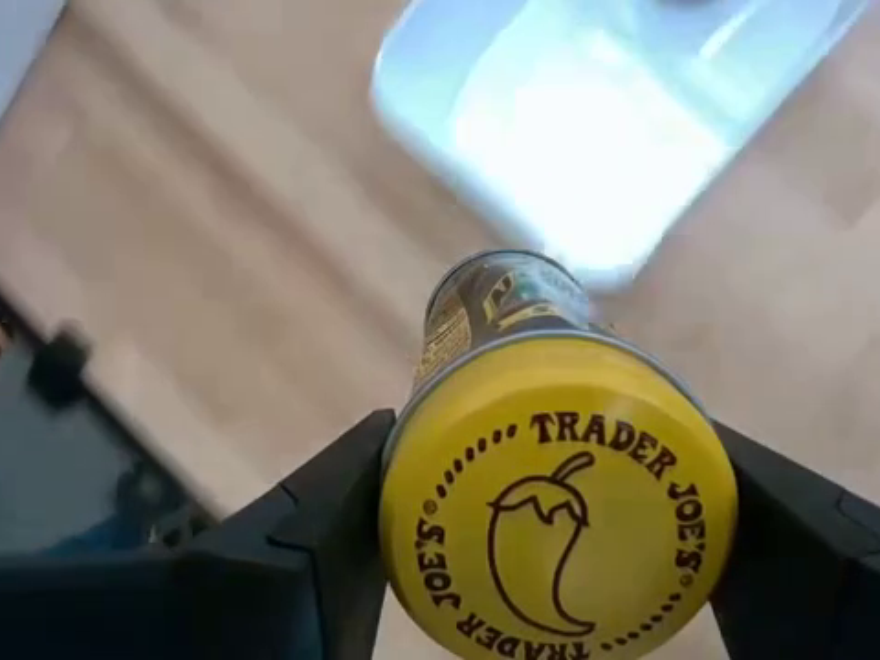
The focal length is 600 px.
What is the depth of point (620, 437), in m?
0.072
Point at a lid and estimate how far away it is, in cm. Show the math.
Location: (561, 501)
Edge pixels: (382, 498), (736, 498)
Size in the image = 736 - 382 = 354 px
True size ≈ 4.5 cm
Distance from the camera = focal length × true size / size in the image = 600 × 4.5 / 354 = 7.6 cm
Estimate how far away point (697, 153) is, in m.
0.292
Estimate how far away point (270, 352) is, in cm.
36.1
